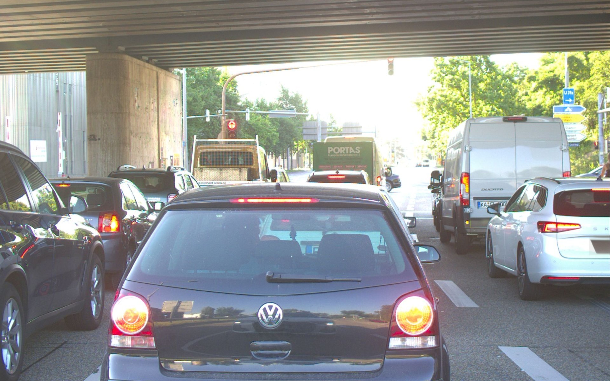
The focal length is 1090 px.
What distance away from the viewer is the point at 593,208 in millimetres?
12242

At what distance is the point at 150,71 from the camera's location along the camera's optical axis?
106 ft

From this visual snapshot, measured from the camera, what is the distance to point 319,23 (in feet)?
88.6

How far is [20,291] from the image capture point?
306 inches

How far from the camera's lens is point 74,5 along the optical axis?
23070 mm

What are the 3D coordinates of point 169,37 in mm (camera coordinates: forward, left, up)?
(30953, 3803, 4223)

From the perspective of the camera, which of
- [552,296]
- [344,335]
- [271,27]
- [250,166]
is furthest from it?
[250,166]

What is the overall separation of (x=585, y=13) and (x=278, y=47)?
32.6 feet

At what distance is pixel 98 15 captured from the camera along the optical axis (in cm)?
2445

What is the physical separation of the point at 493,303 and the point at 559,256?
1243mm

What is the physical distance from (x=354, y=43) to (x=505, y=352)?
23.0 m

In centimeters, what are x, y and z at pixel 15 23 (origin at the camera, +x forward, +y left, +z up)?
(2599, 687, 387)

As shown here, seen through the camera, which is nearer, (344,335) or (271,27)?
(344,335)

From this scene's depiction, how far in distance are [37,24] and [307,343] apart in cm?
2296

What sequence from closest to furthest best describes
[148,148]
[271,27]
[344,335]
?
[344,335] < [271,27] < [148,148]

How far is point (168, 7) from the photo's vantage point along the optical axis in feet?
77.8

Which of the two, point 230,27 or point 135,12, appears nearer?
point 135,12

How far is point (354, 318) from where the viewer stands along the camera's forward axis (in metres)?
4.65

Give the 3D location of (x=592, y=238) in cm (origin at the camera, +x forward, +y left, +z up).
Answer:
(1203, -320, -57)

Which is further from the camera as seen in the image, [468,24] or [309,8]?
[468,24]

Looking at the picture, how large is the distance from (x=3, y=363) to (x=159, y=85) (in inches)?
1063

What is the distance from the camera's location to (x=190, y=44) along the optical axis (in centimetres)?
3074

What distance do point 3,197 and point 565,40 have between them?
1060 inches
